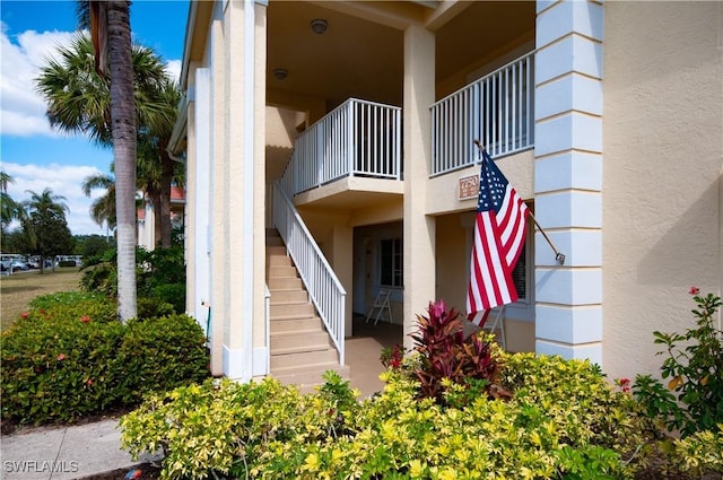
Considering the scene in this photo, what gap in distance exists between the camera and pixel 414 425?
276 centimetres

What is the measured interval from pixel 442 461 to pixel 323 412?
1.11 meters

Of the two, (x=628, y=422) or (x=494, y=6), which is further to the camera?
(x=494, y=6)

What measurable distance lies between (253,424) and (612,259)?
3.92 m

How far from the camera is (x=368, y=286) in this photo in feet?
41.1

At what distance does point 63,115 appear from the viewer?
39.4 feet

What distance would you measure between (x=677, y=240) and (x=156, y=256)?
1174cm

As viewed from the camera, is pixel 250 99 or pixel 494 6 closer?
pixel 250 99

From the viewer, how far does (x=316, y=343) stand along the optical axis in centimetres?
641

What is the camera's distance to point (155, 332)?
17.7 feet

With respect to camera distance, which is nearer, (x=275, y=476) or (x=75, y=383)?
(x=275, y=476)

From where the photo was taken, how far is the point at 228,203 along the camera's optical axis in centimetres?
514

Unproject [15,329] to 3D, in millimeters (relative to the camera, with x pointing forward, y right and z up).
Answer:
(5516, -4639, -1196)

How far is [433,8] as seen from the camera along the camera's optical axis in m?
6.21

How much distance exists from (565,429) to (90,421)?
200 inches

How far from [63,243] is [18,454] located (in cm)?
4004

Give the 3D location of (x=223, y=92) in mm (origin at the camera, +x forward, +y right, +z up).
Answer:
(6148, -2067, 2210)

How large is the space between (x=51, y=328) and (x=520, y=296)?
716cm

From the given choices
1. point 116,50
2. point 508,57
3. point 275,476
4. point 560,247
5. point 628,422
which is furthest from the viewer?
point 508,57

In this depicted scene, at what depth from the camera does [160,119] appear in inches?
527

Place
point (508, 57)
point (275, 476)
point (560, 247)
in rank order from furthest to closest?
point (508, 57), point (560, 247), point (275, 476)

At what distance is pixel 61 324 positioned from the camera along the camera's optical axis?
548 centimetres

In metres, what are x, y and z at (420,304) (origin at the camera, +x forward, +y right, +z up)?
(6.38, 0.92, -1.00)
